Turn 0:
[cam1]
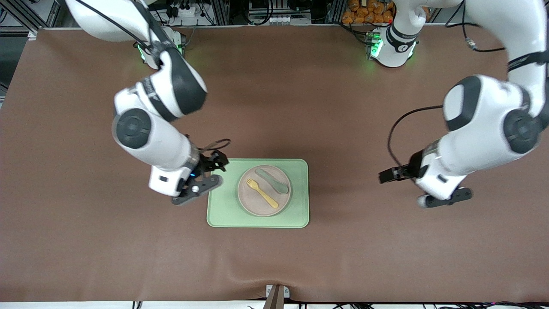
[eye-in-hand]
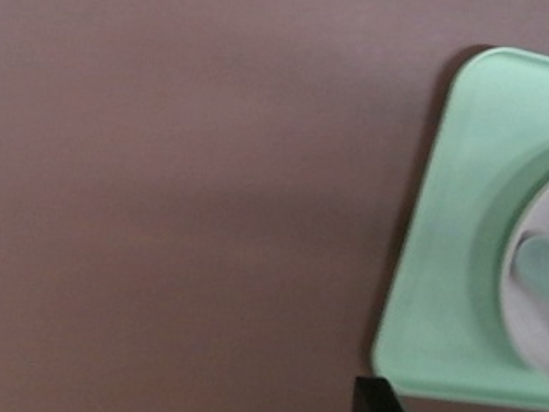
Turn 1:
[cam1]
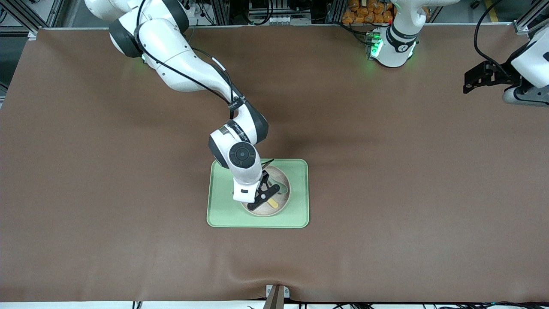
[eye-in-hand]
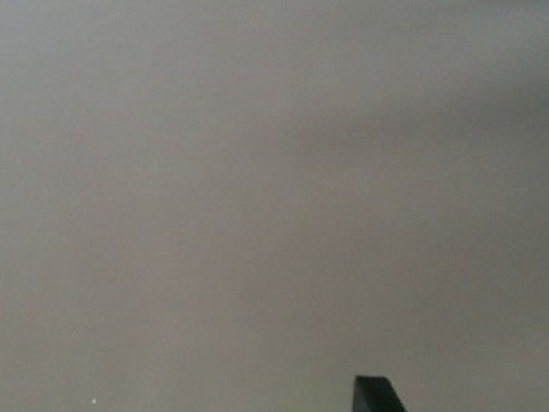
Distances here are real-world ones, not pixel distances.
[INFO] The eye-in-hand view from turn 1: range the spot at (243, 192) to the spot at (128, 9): 20 centimeters.
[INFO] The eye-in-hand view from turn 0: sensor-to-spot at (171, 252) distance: 46 centimeters.
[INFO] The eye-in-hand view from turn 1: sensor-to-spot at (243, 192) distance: 64 centimeters.
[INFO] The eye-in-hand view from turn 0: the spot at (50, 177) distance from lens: 43 centimeters.
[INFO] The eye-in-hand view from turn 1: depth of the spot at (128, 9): 57 centimeters.
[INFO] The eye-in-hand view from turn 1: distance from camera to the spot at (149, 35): 58 centimeters.
